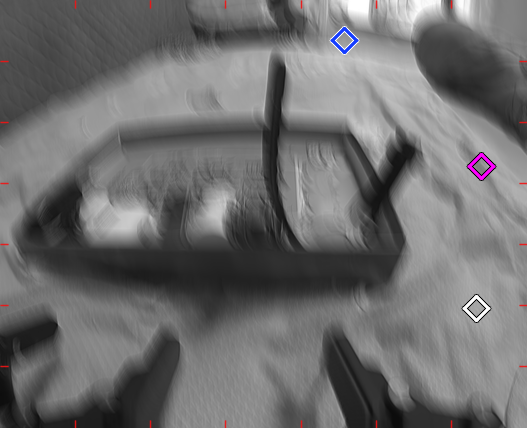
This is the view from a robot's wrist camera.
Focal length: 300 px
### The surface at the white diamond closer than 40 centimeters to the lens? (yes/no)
yes

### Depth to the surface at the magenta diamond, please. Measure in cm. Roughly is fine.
35 centimeters

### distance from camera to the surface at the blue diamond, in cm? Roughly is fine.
242 centimeters

